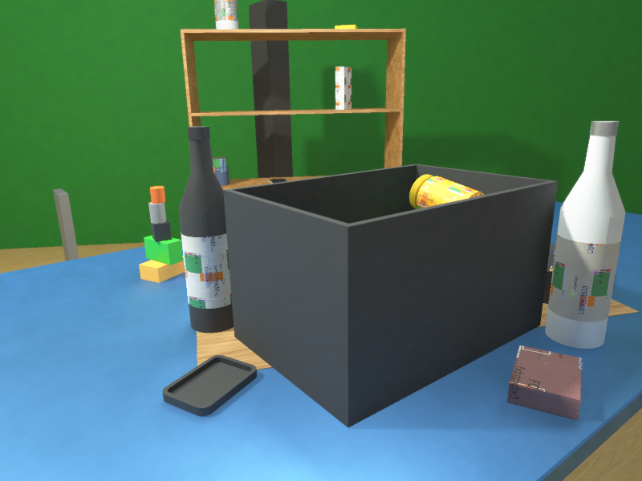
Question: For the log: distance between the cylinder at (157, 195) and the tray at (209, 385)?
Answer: 463 millimeters

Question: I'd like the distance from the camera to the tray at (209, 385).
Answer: 579 millimeters

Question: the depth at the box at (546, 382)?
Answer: 532 millimeters

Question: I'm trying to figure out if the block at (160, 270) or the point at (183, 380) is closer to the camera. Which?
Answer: the point at (183, 380)

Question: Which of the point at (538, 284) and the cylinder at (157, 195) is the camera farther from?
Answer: the cylinder at (157, 195)

